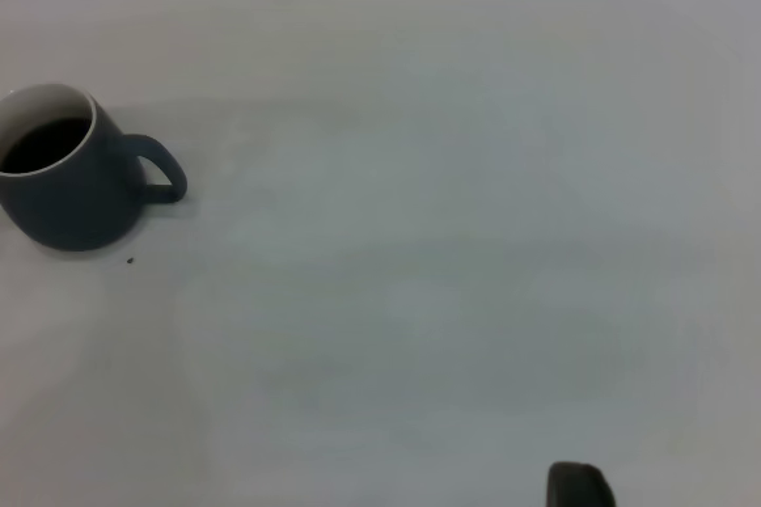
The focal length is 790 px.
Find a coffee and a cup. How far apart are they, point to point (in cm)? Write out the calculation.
Coffee: pixel (46, 143), depth ≈ 54.0 cm
Cup: pixel (66, 195), depth ≈ 49.1 cm
Gap across the image ≈ 5.4 cm
Depth gap = 54.0 - 49.1 = 4.9 cm
Total distance = sqrt(gap across the image^2 + depth gap^2) = sqrt(5.4^2 + 4.9^2) = 7.3 cm
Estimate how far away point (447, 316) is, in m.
0.517
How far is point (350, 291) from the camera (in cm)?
52.8
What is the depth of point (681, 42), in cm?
61.6
